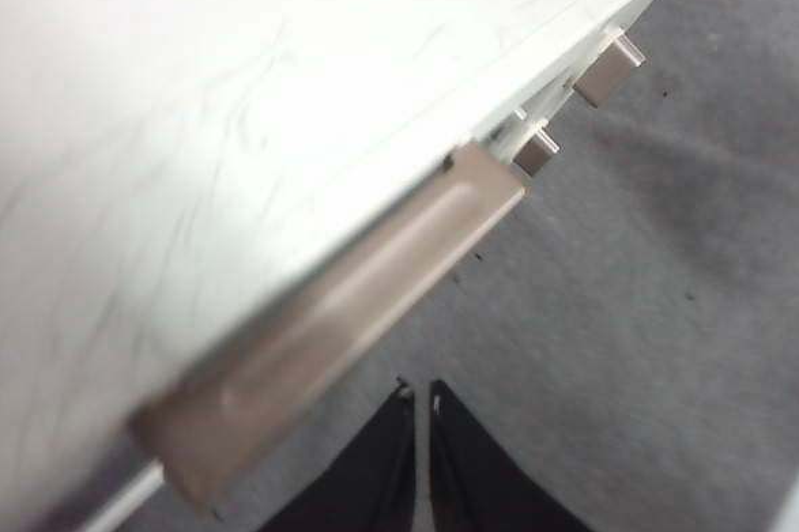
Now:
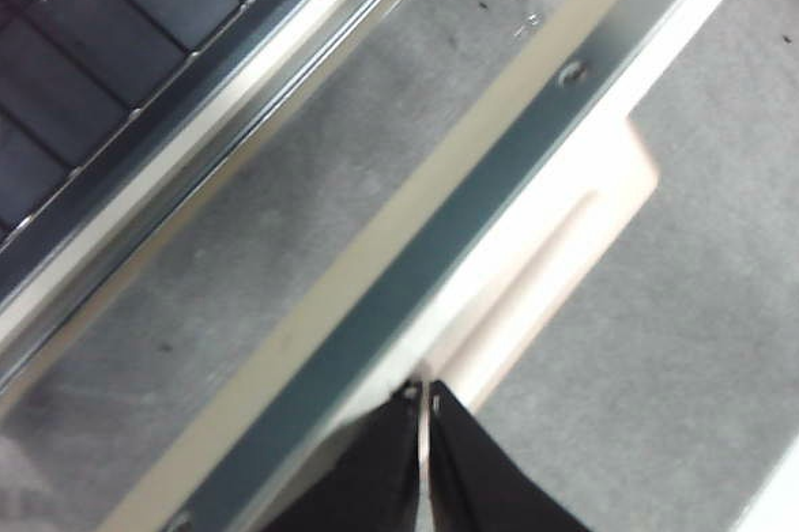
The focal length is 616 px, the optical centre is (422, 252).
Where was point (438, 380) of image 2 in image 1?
moved
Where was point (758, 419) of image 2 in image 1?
out of view
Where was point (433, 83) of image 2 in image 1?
[441, 307]
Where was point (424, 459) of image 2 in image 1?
moved
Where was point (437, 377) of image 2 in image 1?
moved
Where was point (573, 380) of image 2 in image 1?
out of view
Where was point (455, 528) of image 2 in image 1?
on the gripper
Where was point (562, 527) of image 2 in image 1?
on the gripper
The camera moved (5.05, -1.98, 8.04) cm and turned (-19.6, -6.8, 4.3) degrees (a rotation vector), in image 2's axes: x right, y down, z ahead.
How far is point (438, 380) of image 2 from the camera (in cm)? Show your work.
In image 1: it moved, so can't triangulate
Depth by eye ≈ 12.0 cm
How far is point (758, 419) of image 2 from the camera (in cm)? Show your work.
In image 1: out of view, so can't triangulate
Depth by eye ≈ 30.7 cm
